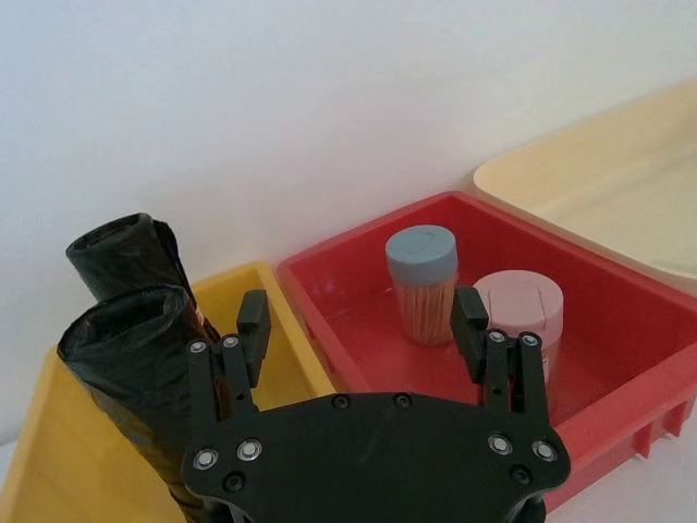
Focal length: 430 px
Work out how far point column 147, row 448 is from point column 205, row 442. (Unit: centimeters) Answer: They're about 8.0 centimeters apart.
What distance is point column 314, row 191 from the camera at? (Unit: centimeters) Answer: Around 36.6 centimeters.
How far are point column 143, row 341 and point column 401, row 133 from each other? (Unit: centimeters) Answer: 29.9 centimeters
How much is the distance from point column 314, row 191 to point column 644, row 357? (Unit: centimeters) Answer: The distance is about 26.4 centimeters.
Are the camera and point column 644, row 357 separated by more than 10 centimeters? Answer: yes
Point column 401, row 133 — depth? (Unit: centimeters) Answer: Roughly 38.1 centimeters from the viewpoint.
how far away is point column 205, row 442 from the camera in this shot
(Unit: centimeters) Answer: 10.7 centimeters, roughly.
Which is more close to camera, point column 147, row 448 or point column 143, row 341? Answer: Point column 143, row 341 is in front.
